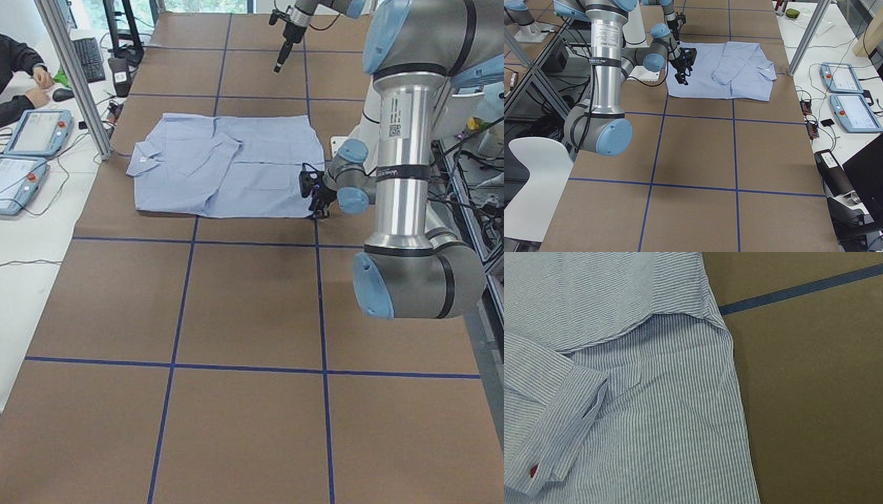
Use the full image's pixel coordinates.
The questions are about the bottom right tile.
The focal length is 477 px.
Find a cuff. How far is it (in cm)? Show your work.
Pixel: (583, 410)
Endpoints: (523, 493), (598, 372)
Span in the image = √((598 − 523)² + (493 − 372)²) = 142 px
Actual span ≈ 11.4 cm
Distance = focal length × actual span ÷ span in the image = 477 × 11.4 ÷ 142 = 38.3 cm
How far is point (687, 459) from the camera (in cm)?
38.0
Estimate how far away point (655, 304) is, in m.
0.404
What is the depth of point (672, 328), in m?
0.420
